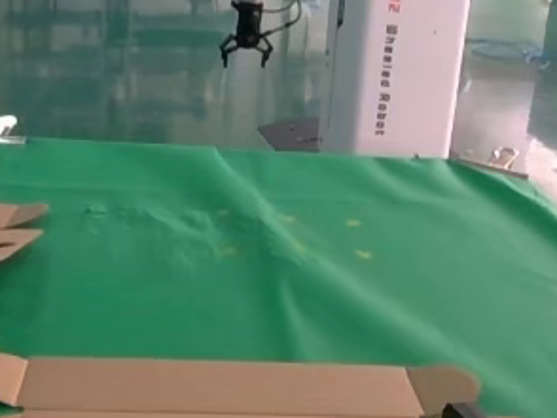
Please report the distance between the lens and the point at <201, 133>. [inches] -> 112.9
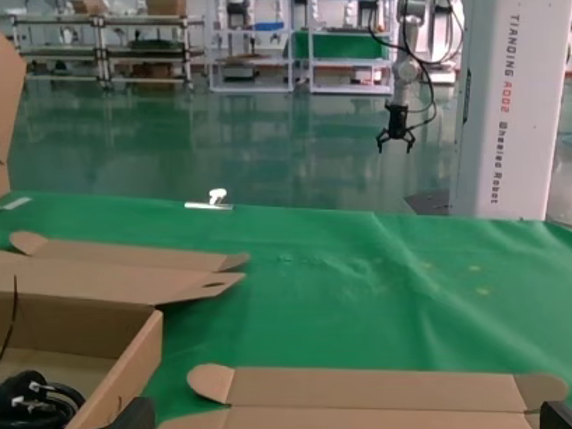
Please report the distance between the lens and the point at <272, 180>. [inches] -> 125.1
